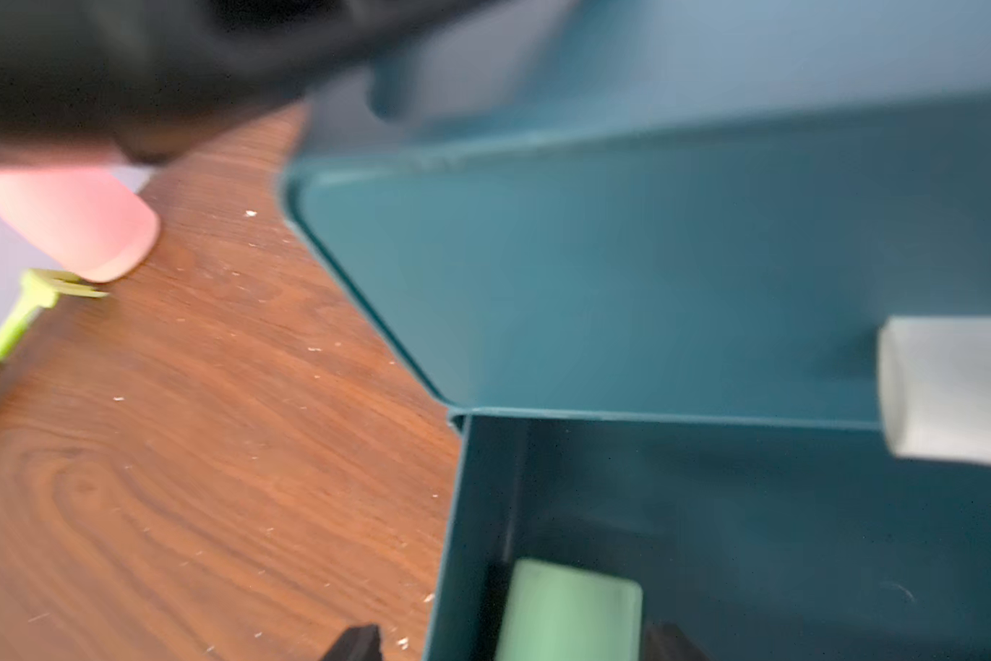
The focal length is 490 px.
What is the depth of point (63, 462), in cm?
36.2
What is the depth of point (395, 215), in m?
0.071
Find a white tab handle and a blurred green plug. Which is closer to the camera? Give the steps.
White tab handle: at (959, 391), depth ≈ 6.5 cm
Blurred green plug: at (565, 657), depth ≈ 13.8 cm
Depths: 6.5 < 13.8
Answer: white tab handle
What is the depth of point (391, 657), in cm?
24.9
